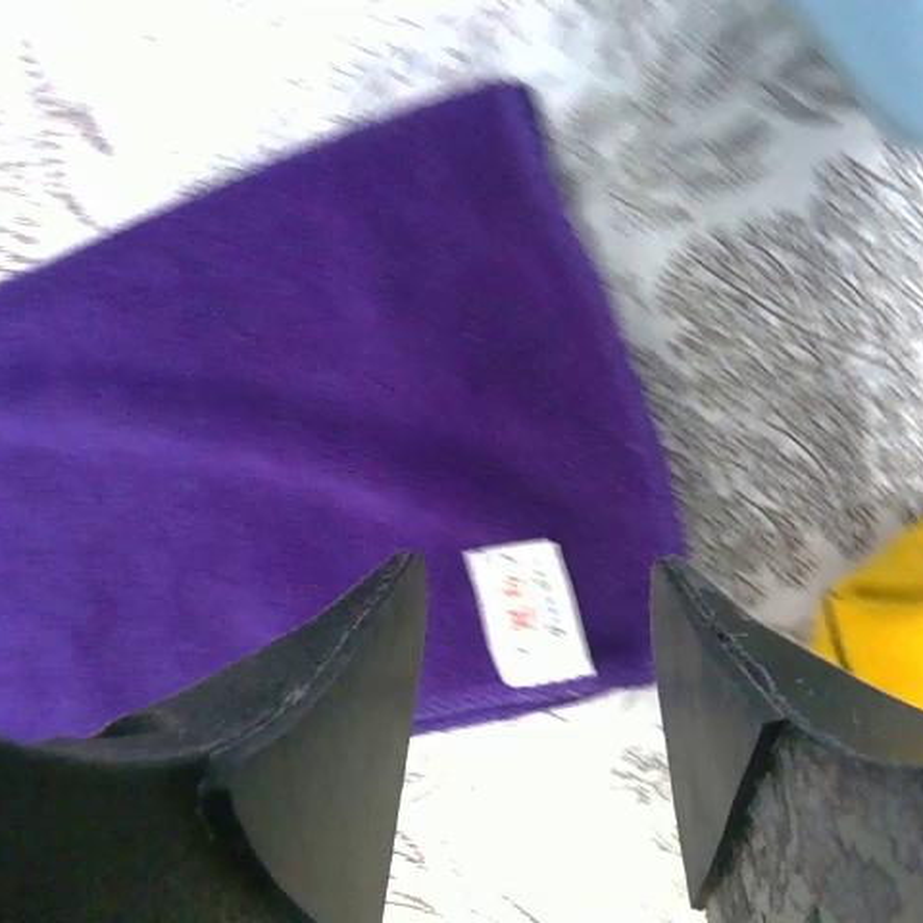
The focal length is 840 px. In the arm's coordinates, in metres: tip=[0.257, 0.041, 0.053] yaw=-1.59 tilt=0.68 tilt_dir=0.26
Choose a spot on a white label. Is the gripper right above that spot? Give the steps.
White label: pixel (518, 572)
Spot straight below the gripper: (583, 497)
Gap right in the image ≈ -0.016 m
Gap up in the image ≈ -0.020 m
Image right, in the arm's axes = (cos(yaw), sin(yaw)) = (cos(-1.59), sin(-1.59)) = (-0.019, -1.000)
Image up, in the arm's axes = (-sin(yaw), cos(yaw)) = (1.000, -0.019)
Move = gap right × image right + gap up × image up = -0.016 × (-0.019, -1.000) + (-0.020) × (1.000, -0.019) = (-0.020, 0.016) m
Goal = tip + move = (0.257, 0.041) + (-0.020, 0.016) = (0.237, 0.057) m
Distance to move = √((-0.020)² + 0.016²) = 0.026 m
Lined up (within 0.02 m)? 0.026 ≥ 0.02, so no
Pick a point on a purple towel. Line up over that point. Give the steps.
Purple towel: pixel (60, 495)
Spot straight below the gripper: (583, 497)
Gap right in the image ≈ -0.144 m
Gap up in the image ≈ -0.007 m
Image right, in the arm's axes = (cos(yaw), sin(yaw)) = (cos(-1.59), sin(-1.59)) = (-0.019, -1.000)
Image up, in the arm's axes = (-sin(yaw), cos(yaw)) = (1.000, -0.019)
Move = gap right × image right + gap up × image up = -0.144 × (-0.019, -1.000) + (-0.007) × (1.000, -0.019) = (-0.004, 0.144) m
Goal = tip + move = (0.257, 0.041) + (-0.004, 0.144) = (0.253, 0.185) m
Distance to move = √((-0.004)² + 0.144²) = 0.144 m
Already lined up (within 0.02 m)? 0.144 ≥ 0.02, so no
